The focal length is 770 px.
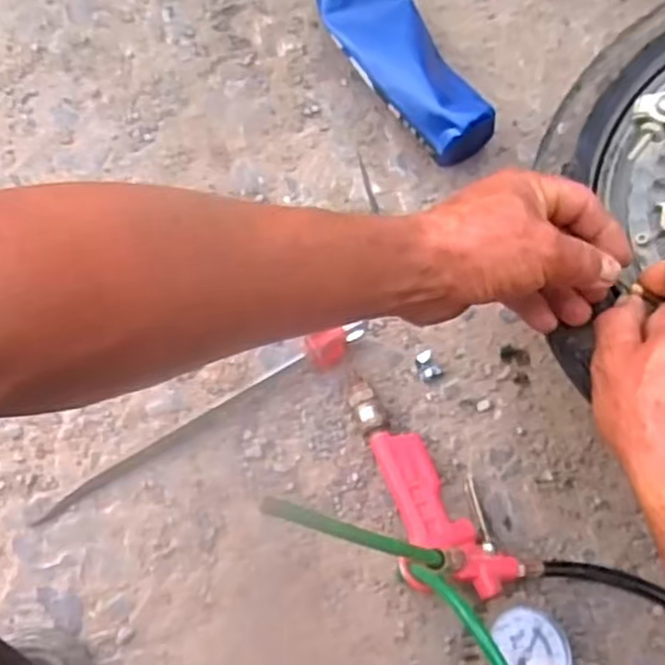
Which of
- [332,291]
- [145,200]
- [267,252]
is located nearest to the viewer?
[145,200]

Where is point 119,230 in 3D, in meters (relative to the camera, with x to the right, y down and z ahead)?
(-0.073, -0.035, 0.261)

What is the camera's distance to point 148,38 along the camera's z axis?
65.0 centimetres

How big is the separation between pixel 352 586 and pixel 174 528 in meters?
0.133

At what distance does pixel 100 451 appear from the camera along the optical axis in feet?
1.861

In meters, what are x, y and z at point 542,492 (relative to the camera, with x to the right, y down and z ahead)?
(0.152, 0.115, 0.552)

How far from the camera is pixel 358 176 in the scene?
61.1cm

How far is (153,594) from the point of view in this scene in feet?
1.775

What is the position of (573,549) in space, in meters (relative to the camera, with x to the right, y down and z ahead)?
(0.171, 0.154, 0.541)

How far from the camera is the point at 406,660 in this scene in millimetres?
525

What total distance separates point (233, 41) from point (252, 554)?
1.357ft

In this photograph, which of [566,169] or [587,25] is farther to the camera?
[587,25]

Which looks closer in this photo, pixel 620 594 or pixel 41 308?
pixel 41 308

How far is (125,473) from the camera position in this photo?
0.560 m

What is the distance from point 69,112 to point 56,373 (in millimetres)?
442

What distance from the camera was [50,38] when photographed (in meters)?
0.651

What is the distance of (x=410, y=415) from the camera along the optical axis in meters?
0.566

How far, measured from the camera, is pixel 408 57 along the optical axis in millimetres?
588

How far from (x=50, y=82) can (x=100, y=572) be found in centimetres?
39.6

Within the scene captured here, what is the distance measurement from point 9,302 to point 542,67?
52.7 cm

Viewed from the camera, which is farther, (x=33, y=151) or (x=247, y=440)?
(x=33, y=151)

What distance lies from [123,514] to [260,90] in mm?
350

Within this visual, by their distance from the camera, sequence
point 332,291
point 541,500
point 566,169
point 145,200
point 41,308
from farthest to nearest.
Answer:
point 541,500
point 566,169
point 332,291
point 145,200
point 41,308
